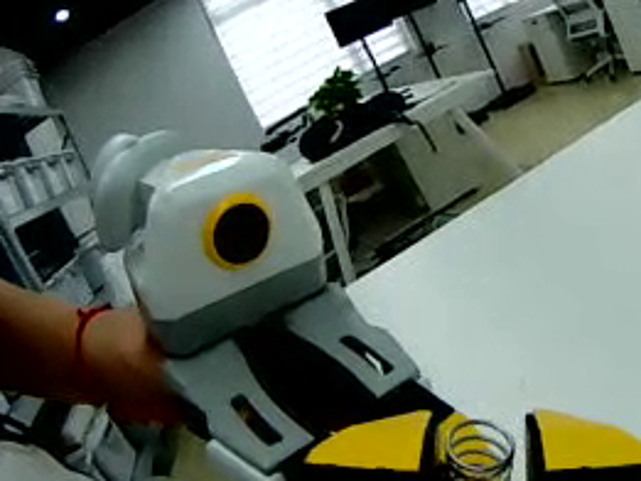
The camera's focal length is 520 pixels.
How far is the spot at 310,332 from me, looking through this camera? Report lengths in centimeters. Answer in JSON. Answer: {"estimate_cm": 20.8}
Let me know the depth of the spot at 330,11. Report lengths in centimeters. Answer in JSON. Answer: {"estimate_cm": 412.4}
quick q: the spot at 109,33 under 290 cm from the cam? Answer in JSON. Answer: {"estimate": false}
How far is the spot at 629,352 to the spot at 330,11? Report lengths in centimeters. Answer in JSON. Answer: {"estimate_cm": 428.2}
